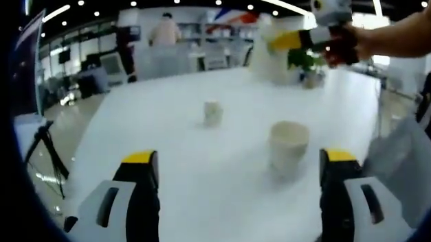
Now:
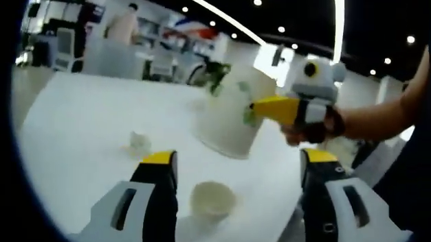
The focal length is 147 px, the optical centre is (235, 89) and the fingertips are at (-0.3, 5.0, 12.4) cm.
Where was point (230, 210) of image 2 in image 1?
[307, 140]
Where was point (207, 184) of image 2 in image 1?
[282, 122]
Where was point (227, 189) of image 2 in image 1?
[300, 125]
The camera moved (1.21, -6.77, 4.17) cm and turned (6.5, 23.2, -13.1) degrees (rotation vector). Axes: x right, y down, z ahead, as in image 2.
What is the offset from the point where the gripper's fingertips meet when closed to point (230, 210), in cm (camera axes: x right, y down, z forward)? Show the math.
In image 1: (307, 140)
Lens distortion: too large to triangulate
Depth ≈ 16.6 cm
Right of the camera ≈ -0.7 cm
Down from the camera ≈ 18.4 cm
Offset = (right, down, depth) - fingertips = (-0.7, 18.4, 16.6) - (-0.3, 5.0, 12.4) = (-0.4, 13.4, 4.2) cm
Would the fingertips close on that exact spot? no
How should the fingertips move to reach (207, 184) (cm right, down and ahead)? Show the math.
In image 1: (282, 122)
Lens distortion: too large to triangulate
Depth ≈ 20.7 cm
Right of the camera ≈ -4.7 cm
Down from the camera ≈ 16.2 cm
Offset = (right, down, depth) - fingertips = (-4.7, 16.2, 20.7) - (-0.3, 5.0, 12.4) = (-4.4, 11.2, 8.3) cm
Would the fingertips close on that exact spot? no
